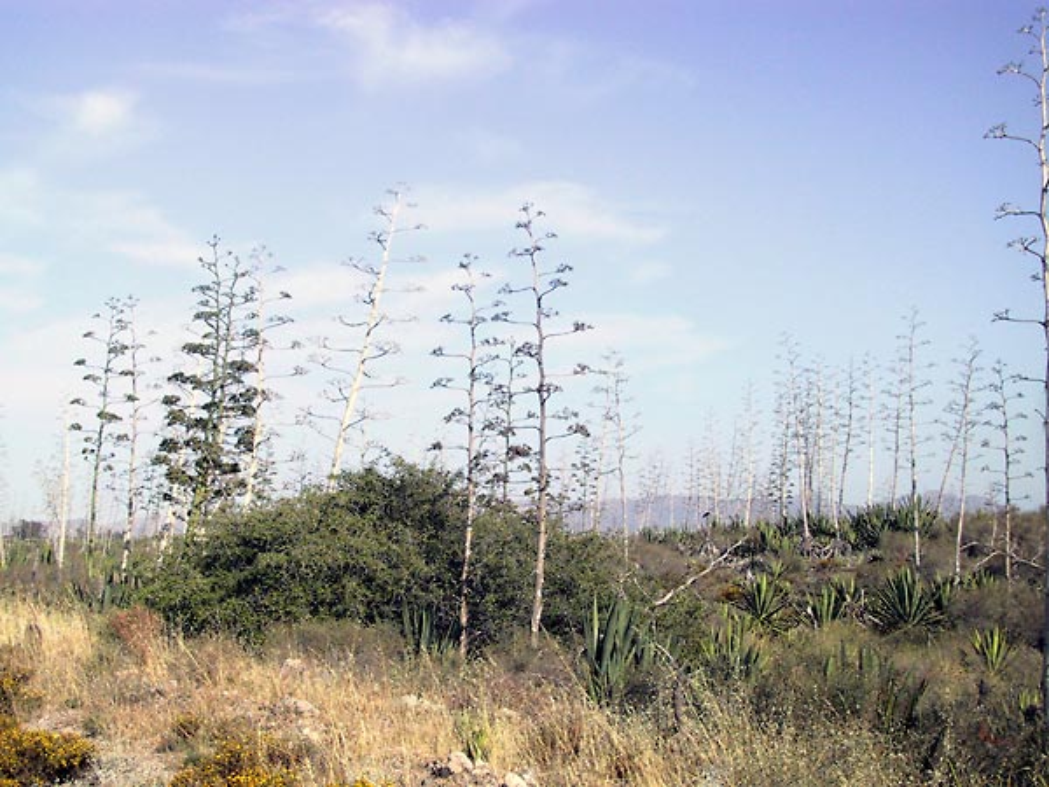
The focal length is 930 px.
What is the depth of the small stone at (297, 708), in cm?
909.0
